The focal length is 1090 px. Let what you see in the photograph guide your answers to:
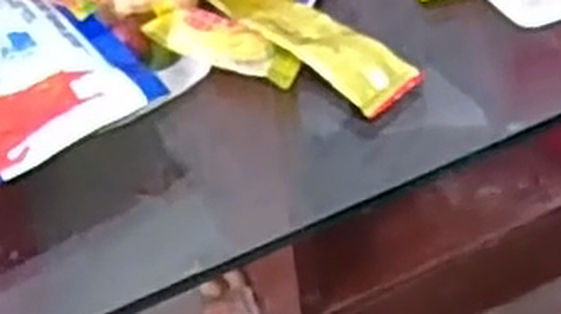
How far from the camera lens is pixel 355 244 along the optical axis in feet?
2.779

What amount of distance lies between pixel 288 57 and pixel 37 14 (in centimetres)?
11.0

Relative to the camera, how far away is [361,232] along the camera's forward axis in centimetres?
84.9

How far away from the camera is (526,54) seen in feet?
1.586

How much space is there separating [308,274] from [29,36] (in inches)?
14.31

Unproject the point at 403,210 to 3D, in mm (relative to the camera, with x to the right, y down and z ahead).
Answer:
(97, 42, 854)

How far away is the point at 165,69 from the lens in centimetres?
47.4

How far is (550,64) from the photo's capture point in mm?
483

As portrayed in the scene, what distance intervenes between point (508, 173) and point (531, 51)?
0.384 m

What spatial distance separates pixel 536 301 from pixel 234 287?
259 millimetres

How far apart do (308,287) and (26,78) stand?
14.89 inches

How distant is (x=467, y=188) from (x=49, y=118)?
1.618 ft

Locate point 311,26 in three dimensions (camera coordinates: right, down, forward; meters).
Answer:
(0.014, -0.057, 0.473)

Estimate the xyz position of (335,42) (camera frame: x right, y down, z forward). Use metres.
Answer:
(0.023, -0.049, 0.464)

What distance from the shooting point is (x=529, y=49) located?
19.01 inches

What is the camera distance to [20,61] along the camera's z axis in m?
0.447

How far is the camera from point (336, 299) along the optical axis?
2.747 feet

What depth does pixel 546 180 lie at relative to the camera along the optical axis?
0.853 metres
